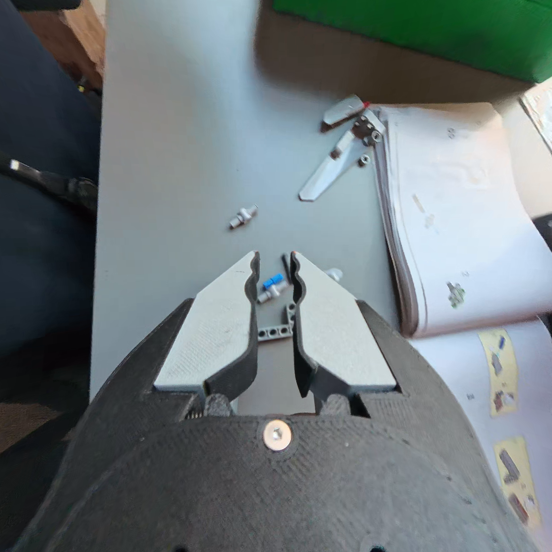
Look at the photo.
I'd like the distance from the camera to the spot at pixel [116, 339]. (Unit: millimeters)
158 millimeters
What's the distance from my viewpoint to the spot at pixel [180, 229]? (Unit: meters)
0.170 meters
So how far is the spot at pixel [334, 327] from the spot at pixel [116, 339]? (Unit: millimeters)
152 millimeters
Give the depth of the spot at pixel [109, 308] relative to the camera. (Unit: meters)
0.159 meters
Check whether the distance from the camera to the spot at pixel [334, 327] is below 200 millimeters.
Yes
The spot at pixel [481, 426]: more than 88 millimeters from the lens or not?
Yes
